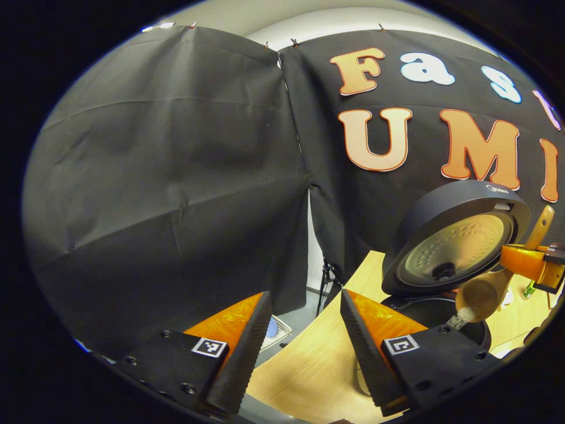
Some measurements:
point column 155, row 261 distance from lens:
42.0 cm
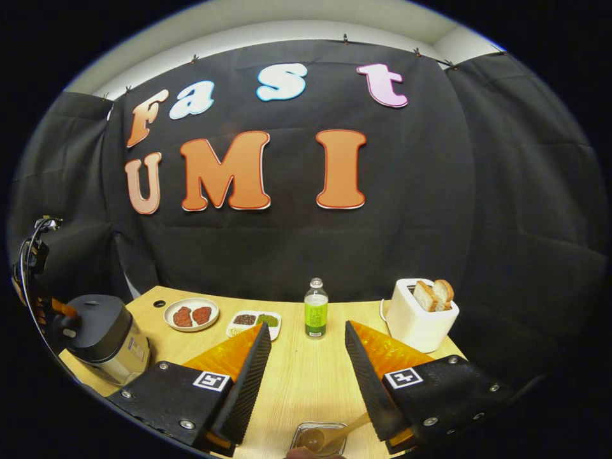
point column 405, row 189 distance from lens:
65.2 cm
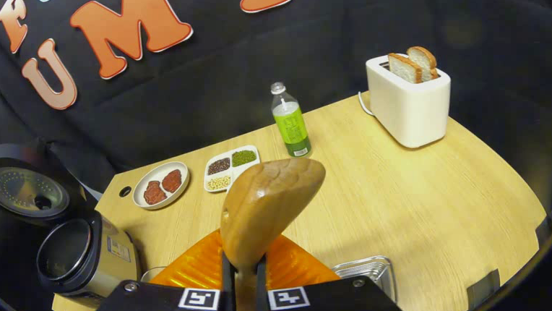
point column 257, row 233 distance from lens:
9.0 cm
